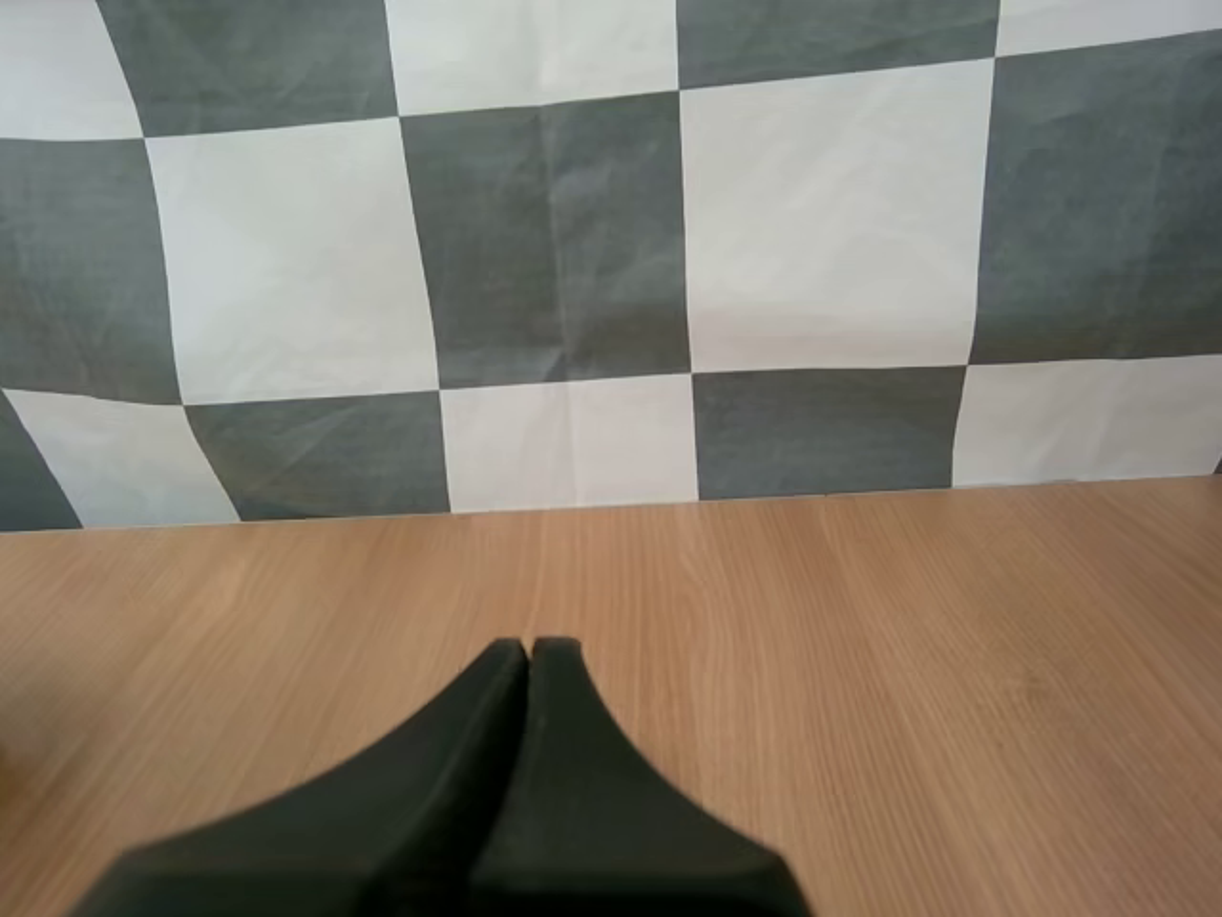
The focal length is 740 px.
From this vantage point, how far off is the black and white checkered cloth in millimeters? 439
